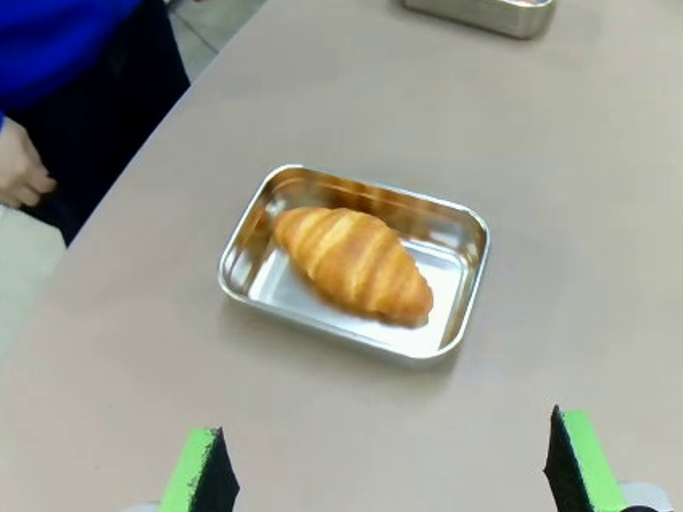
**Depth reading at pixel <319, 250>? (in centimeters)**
44 cm

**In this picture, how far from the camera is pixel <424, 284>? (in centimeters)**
44 cm

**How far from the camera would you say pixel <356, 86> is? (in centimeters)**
58 cm

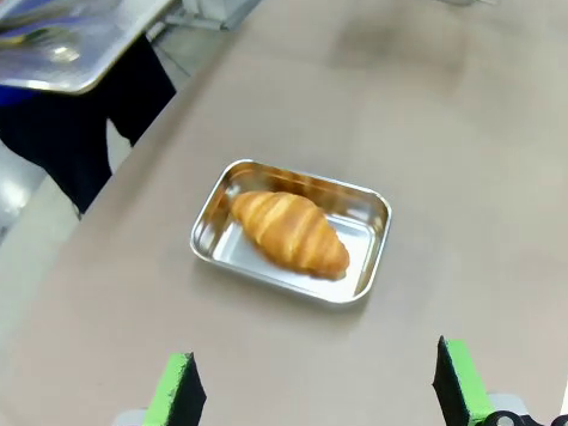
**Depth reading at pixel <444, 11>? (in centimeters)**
70 cm

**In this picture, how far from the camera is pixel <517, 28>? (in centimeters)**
67 cm

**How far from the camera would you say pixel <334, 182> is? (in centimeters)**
44 cm

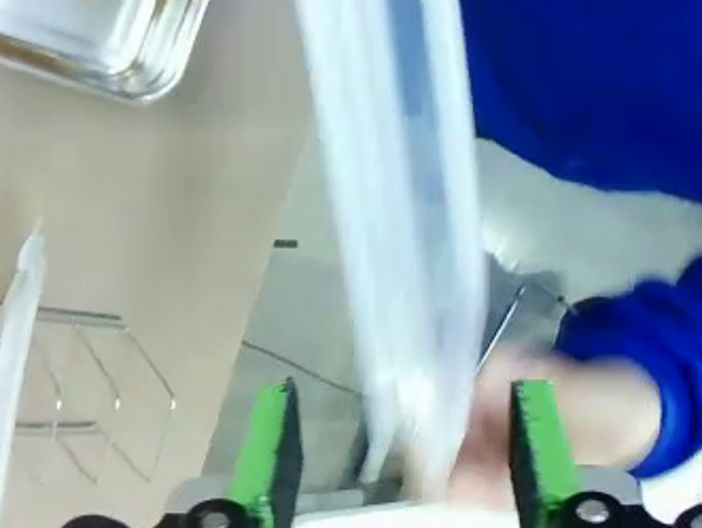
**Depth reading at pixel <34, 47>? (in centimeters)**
42 cm

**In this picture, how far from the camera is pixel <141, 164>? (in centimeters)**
49 cm

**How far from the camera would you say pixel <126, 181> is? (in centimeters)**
49 cm

